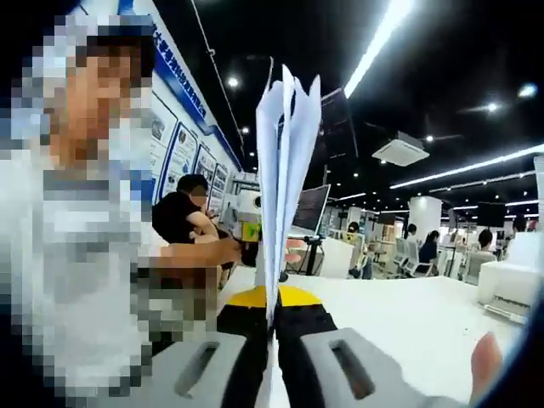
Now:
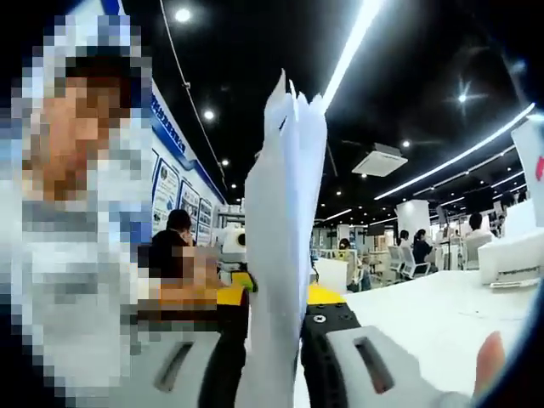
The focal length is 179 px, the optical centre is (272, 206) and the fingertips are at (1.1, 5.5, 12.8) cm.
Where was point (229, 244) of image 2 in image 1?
[244, 205]
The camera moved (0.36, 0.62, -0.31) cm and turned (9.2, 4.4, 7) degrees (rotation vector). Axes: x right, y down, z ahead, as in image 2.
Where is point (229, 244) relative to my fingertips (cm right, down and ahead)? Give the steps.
In image 1: (244, 205)
Lens distortion: small
Without the rotation = (244, 205) rotated by (-9.2, -4.4, -7) degrees = (231, 239)
Disparity in y = 239 − 244 = -5 px, too small to triangulate
Depth ≈ 30.7 cm
Right of the camera ≈ -7.8 cm
Down from the camera ≈ 6.8 cm
From the fingertips = (right, down, depth) − fingertips = (-7.8, 6.8, 30.7) − (1.1, 5.5, 12.8) = (-8.9, 1.3, 17.9) cm
Between the fingers? no
